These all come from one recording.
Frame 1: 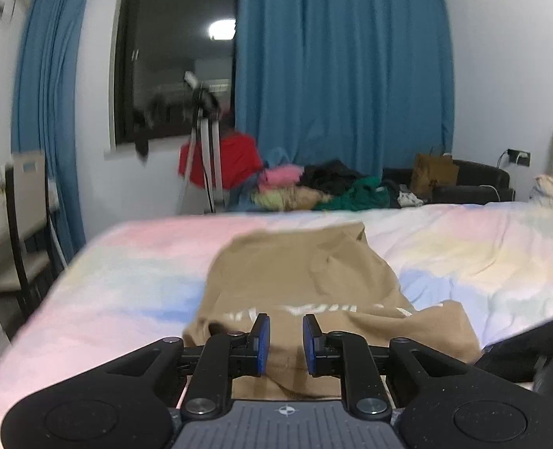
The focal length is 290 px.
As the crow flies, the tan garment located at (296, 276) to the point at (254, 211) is 3.7 feet.
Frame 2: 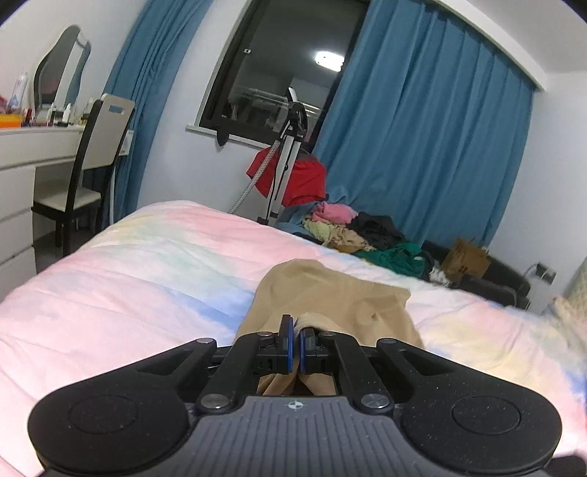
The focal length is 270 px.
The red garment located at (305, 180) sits 4.4 feet from the camera.
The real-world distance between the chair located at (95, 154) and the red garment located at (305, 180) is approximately 3.5 feet.
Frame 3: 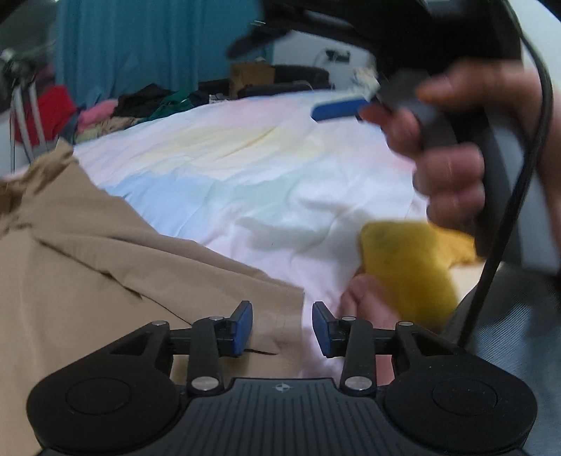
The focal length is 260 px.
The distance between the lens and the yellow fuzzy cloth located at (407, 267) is 0.6 feet.
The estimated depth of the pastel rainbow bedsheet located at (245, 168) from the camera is 1.2 feet.
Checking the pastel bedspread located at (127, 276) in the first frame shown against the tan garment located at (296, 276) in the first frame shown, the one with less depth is the tan garment.
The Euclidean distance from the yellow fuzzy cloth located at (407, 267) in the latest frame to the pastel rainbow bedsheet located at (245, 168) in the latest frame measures 0.9 feet.
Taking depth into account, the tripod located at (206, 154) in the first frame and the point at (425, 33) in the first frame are 6.3 feet apart.
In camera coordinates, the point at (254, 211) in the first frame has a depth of 4.9 feet.
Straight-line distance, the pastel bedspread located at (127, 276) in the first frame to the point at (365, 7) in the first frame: 6.9 feet.
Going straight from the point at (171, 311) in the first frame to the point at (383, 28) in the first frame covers 7.0 feet.
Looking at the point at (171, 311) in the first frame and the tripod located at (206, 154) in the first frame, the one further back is the tripod located at (206, 154) in the first frame.
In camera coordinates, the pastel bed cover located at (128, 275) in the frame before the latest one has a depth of 1.1 feet.
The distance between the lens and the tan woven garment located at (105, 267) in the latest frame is 0.6 feet.
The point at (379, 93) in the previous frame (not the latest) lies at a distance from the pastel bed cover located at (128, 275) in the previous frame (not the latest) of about 5.6 feet.
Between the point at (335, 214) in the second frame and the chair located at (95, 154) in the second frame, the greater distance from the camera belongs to the point at (335, 214) in the second frame.
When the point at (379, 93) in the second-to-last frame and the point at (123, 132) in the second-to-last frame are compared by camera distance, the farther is the point at (379, 93) in the second-to-last frame.
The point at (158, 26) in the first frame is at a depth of 5.0 feet.
